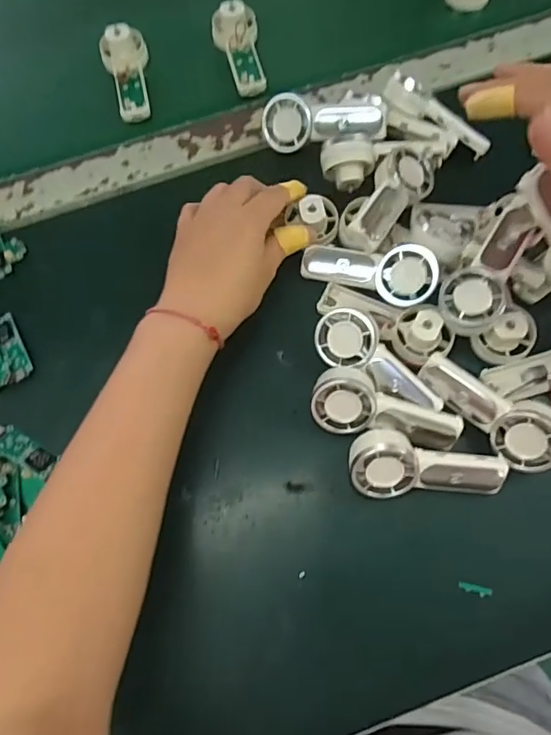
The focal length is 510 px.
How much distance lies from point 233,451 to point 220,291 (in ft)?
0.474

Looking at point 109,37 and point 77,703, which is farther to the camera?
point 109,37

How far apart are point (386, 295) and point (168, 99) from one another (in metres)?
0.569

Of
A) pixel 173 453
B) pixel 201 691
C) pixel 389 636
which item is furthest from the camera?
pixel 389 636

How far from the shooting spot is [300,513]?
0.419 meters

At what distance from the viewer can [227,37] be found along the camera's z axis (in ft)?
1.445

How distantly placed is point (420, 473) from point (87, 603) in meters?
0.189

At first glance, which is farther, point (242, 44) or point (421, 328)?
point (242, 44)

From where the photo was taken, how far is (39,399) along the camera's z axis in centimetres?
35.0

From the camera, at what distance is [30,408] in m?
0.348

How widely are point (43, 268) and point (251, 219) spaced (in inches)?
6.65

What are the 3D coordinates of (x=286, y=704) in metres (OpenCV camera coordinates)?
(0.008, 0.256, 0.385)

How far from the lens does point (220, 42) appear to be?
445 mm

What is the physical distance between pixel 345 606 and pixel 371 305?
0.247 meters

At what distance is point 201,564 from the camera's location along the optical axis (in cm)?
38.5

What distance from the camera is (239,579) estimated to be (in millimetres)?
397

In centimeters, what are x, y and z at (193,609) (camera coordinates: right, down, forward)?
(-6.1, 17.9, 37.5)

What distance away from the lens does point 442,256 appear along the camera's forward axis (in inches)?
13.34

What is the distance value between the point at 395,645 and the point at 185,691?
166 mm

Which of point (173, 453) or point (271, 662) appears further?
point (271, 662)

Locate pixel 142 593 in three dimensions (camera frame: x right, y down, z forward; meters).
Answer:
(-0.069, 0.117, 0.264)

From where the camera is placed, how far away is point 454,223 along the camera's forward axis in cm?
34.9

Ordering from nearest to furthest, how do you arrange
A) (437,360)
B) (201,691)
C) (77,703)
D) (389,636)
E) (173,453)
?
(77,703)
(173,453)
(437,360)
(201,691)
(389,636)
